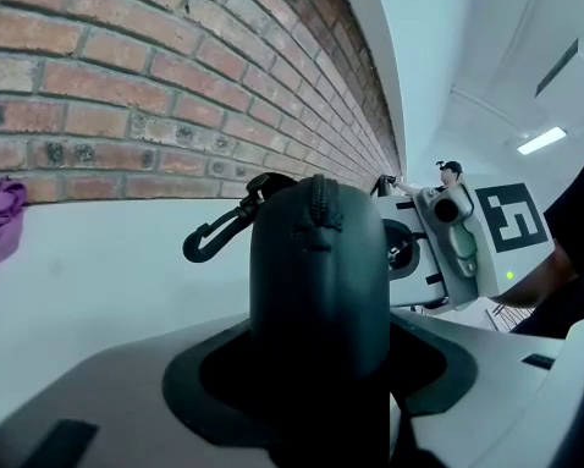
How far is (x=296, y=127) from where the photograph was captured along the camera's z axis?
552 millimetres

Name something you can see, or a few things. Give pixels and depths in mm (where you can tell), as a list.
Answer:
- black snap hook (218, 231)
- case (319, 265): 74 mm

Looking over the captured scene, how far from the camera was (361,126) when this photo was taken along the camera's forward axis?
2.761 ft

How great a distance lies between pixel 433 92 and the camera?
3.219ft

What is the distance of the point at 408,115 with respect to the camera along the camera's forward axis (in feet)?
2.826

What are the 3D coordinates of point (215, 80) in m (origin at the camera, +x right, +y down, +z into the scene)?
(-0.168, -0.311, 0.300)

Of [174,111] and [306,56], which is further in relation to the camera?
[306,56]

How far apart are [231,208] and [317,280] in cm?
48.0

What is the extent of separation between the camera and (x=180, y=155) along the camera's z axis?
35.9 centimetres

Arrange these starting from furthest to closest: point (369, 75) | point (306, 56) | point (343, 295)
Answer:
point (369, 75) → point (306, 56) → point (343, 295)

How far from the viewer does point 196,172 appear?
415mm

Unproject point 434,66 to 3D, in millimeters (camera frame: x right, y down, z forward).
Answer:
(855, -1055, 677)

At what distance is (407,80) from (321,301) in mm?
996

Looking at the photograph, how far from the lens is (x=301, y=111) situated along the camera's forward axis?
51.7 centimetres

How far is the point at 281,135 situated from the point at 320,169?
13.39 inches

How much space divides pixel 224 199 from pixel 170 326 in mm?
397

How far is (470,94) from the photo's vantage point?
143.7 centimetres

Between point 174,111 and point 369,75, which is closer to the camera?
point 174,111
